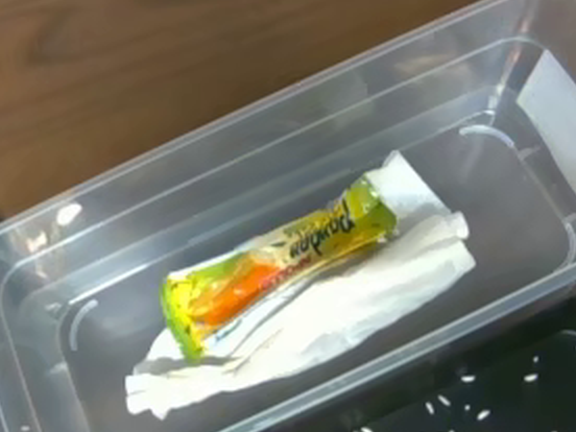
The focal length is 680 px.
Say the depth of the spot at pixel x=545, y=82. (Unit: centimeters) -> 36.6 centimeters
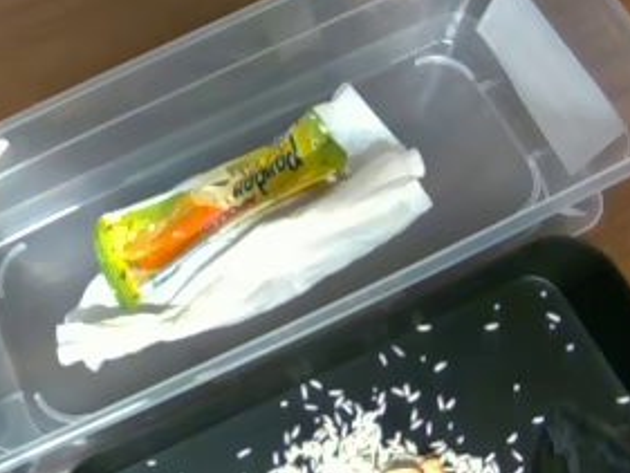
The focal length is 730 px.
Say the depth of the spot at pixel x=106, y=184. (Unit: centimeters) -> 37.3 centimeters
